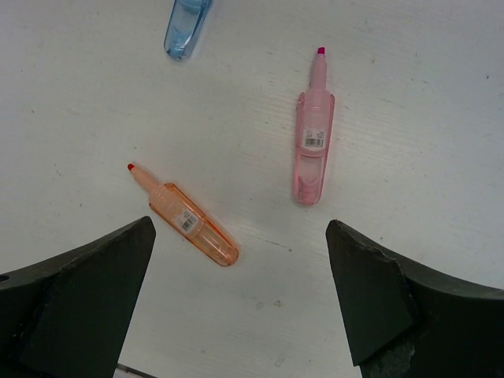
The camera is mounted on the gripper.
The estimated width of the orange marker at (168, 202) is 2.5 centimeters.
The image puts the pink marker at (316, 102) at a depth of 22.4 centimeters.
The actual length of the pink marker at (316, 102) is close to 11.6 centimeters.
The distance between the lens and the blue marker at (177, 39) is 23.2 centimeters.
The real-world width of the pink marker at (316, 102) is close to 2.5 centimeters.
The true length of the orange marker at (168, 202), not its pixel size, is 11.7 centimeters.
